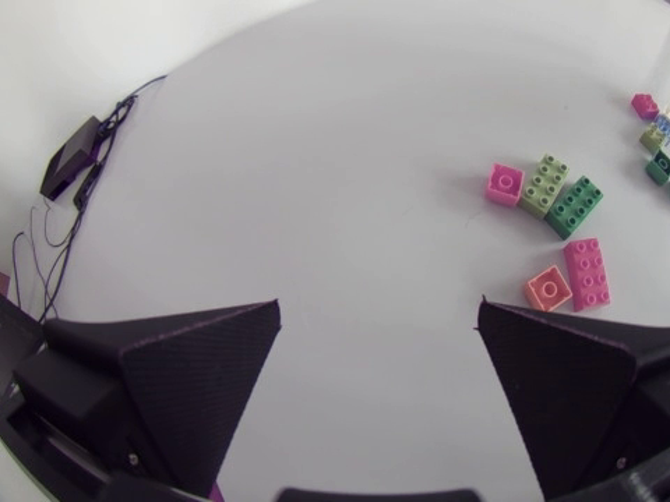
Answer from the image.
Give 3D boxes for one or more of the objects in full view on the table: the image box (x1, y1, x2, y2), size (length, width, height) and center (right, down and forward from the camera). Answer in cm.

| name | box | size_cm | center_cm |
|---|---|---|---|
| pink toy brick | [564, 238, 610, 311] | [6.1, 3.4, 2.1] | [21.8, 2.7, 21.5] |
| dark green toy brick | [546, 176, 603, 240] | [6.7, 3.2, 2.3] | [22.3, -3.7, 23.6] |
| dark green toy brick | [518, 155, 570, 219] | [6.5, 3.3, 2.4] | [19.7, -5.8, 25.1] |
| pink toy brick | [486, 165, 523, 206] | [3.7, 3.3, 2.2] | [15.9, -5.9, 26.4] |

